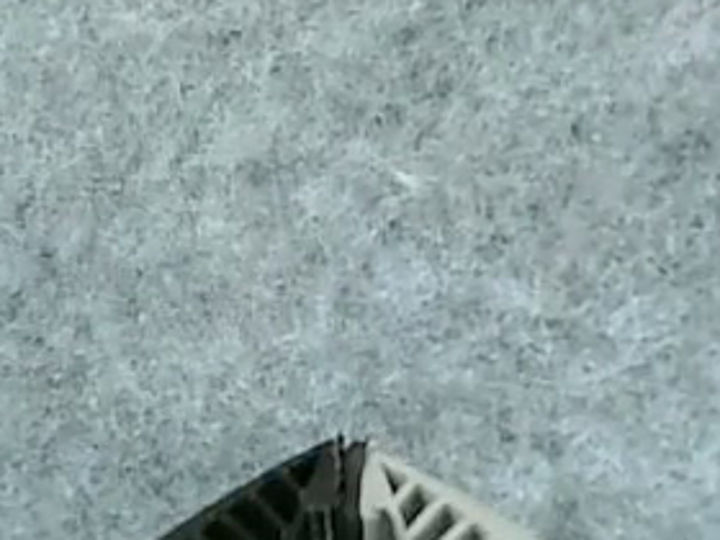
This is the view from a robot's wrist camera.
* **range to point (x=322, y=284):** 140 millimetres
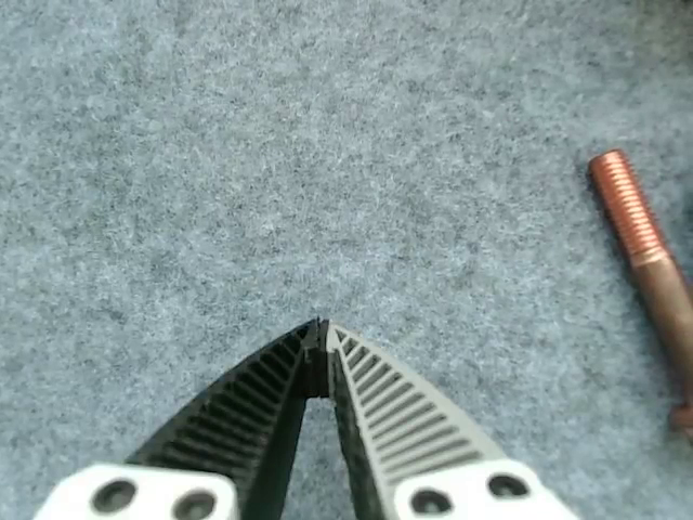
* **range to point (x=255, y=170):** 146 millimetres
